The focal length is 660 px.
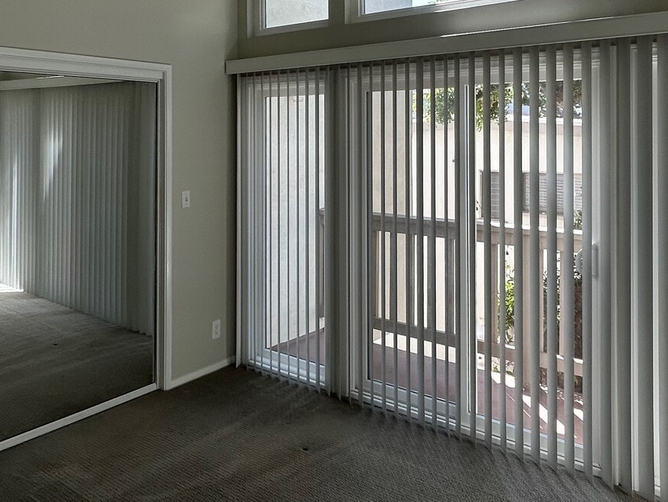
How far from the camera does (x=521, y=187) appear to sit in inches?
130

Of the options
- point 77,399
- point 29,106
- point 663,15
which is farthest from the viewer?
point 77,399

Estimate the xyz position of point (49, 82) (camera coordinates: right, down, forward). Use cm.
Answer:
(-155, -91, 334)

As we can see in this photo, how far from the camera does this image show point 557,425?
347 centimetres

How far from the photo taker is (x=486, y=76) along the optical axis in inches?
131

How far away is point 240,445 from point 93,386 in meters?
0.99

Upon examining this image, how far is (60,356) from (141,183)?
3.54 feet

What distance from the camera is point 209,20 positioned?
4219mm

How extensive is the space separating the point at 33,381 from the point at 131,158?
4.39 feet

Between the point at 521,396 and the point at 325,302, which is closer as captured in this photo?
the point at 521,396

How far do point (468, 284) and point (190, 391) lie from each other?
74.4 inches

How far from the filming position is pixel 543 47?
3.14 meters

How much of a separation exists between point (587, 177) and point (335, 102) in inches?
59.4

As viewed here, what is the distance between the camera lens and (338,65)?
386cm

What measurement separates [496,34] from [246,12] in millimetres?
1954

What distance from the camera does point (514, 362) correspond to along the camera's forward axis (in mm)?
3513

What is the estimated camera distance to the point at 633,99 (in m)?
2.94

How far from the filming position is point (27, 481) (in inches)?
127

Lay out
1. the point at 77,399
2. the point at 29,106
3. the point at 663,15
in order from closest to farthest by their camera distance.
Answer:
the point at 663,15 < the point at 29,106 < the point at 77,399

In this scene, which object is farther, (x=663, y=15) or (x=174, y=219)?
(x=174, y=219)

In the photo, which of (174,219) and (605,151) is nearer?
(605,151)

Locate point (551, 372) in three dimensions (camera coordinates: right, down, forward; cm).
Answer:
(101, 53, 339)

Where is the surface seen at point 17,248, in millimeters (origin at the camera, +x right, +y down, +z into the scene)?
(-1658, -24, 3350)
